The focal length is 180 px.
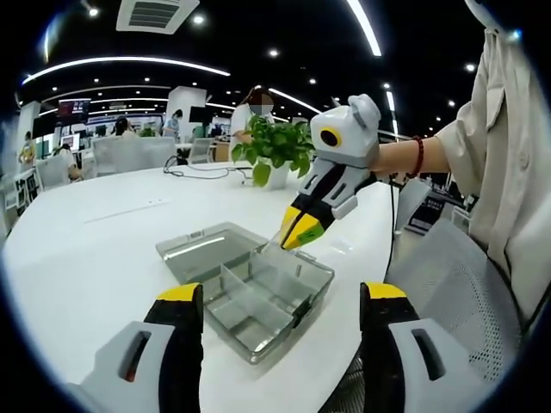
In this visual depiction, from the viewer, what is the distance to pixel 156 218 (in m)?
0.38

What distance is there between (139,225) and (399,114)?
5.82 meters

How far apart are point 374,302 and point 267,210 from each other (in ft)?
1.54

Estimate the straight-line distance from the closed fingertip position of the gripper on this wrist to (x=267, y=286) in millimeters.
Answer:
153

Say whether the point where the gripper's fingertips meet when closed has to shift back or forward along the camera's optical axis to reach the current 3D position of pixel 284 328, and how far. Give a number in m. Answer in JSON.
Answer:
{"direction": "forward", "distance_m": 0.027}

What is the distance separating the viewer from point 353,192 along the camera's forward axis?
19.1 cm

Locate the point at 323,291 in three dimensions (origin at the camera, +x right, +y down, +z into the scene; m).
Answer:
(0.056, 0.109, 0.210)

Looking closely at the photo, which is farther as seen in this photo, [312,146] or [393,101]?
[393,101]

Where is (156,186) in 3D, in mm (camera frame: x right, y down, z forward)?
(-493, -79, 601)

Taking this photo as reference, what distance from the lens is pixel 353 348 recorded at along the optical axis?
156 millimetres

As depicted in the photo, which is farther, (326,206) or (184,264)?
(184,264)

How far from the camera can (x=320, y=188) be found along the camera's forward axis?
0.22 meters

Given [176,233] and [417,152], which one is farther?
[176,233]

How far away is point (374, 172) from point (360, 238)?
0.27 m

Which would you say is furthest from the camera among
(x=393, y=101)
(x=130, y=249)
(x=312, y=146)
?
(x=393, y=101)

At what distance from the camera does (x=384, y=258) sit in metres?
0.36

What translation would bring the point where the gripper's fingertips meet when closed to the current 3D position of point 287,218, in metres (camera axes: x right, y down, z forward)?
(0.006, -0.044, 0.101)

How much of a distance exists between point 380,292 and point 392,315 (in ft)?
0.08

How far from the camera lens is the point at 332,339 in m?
0.17

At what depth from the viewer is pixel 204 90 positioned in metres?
4.47

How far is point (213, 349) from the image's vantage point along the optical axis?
0.14 metres

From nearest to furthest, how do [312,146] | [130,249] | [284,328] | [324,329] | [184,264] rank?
[284,328], [324,329], [184,264], [130,249], [312,146]

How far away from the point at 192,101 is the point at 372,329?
5938mm

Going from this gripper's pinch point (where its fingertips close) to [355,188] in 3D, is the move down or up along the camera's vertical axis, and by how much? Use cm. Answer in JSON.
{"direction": "up", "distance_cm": 7.9}

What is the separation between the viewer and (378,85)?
3.15 meters

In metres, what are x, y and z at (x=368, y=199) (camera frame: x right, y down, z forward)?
(0.457, -0.035, 0.860)

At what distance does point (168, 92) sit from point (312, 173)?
20.927 ft
